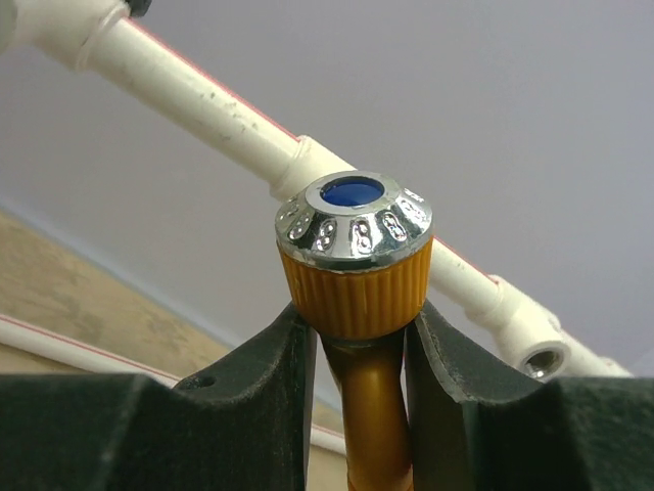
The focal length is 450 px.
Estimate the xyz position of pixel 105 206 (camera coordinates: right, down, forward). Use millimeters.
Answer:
(-298, -53, 627)

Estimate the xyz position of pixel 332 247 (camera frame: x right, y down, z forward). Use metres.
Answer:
(0.001, 0.000, 0.093)

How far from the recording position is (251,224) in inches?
24.89

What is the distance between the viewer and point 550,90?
52.7 centimetres

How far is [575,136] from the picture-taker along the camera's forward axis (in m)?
0.550

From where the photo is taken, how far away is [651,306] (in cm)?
65.7

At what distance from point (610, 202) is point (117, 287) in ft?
2.267

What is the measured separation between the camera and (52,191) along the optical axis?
62.2 cm

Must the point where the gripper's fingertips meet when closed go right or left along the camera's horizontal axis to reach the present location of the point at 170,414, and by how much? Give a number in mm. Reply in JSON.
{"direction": "left", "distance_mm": 25}

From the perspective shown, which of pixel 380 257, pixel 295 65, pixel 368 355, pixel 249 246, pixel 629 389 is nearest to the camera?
pixel 629 389

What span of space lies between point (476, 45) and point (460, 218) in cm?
22.2

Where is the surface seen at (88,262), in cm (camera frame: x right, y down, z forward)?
(-32.1, 2.3, 62.6)

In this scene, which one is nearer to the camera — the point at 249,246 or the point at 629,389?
the point at 629,389

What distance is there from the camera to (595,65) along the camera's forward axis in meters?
0.513

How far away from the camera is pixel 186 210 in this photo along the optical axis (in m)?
0.627

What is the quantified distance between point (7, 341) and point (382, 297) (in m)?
0.499

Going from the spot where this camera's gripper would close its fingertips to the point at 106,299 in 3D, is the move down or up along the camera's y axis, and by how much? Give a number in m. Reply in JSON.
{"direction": "down", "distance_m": 0.052}

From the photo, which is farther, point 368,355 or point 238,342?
point 238,342

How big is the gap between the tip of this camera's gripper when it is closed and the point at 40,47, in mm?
143

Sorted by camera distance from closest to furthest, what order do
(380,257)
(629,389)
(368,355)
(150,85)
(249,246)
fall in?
(629,389) → (380,257) → (368,355) → (150,85) → (249,246)

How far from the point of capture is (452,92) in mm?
538

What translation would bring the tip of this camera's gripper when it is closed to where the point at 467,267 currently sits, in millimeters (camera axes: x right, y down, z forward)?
(71, -5, 104)

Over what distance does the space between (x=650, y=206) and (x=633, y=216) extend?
2.6cm

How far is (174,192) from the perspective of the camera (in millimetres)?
618

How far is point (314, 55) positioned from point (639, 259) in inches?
21.62

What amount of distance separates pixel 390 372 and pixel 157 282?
611 mm

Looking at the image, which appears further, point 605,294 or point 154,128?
point 605,294
